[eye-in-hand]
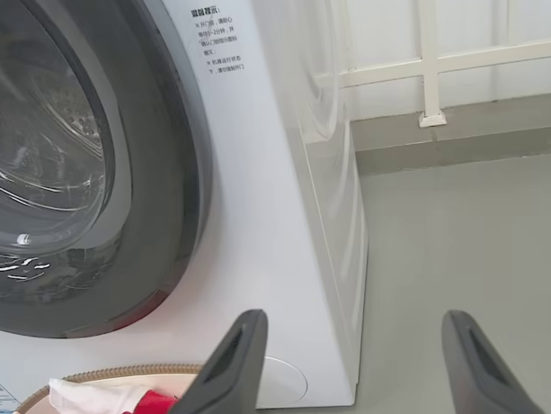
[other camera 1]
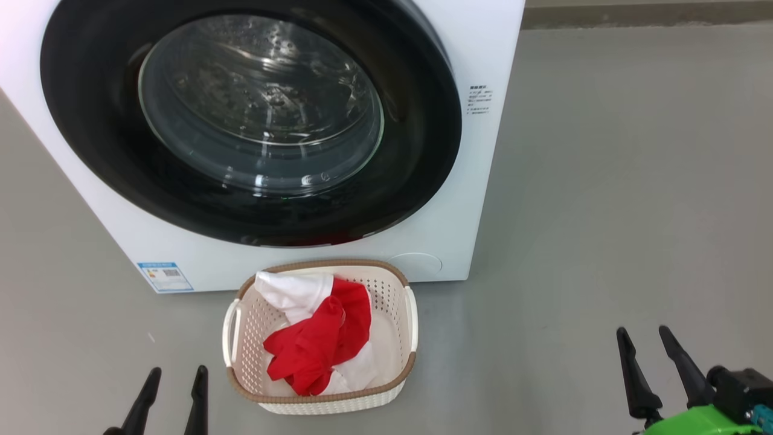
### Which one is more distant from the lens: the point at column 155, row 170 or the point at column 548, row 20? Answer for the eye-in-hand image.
point at column 548, row 20

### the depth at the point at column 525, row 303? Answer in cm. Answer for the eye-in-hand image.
67.1

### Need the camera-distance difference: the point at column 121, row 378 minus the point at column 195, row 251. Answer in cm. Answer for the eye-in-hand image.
12.6

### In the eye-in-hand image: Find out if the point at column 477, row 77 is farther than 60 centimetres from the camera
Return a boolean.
True

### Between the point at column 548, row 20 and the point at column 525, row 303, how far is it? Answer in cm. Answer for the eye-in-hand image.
83.3

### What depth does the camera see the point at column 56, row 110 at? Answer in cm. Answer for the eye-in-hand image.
47.9

